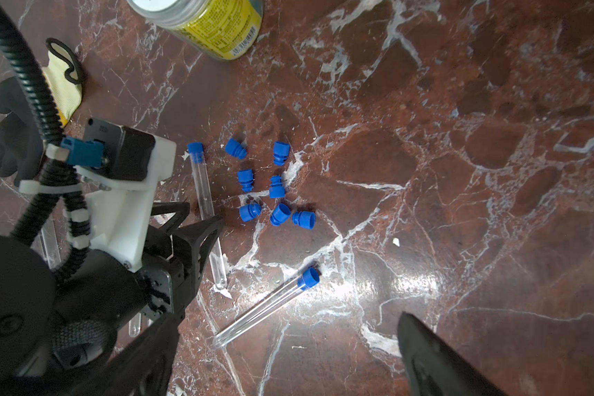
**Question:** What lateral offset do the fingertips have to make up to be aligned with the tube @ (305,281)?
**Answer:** Looks like 1.8 cm right.

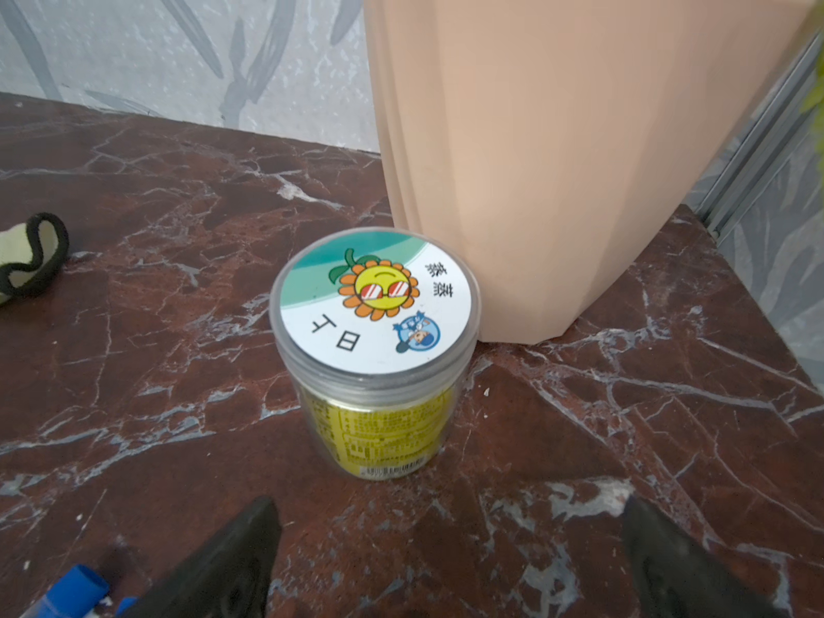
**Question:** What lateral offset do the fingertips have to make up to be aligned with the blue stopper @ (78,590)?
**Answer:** Looks like 13.7 cm left.

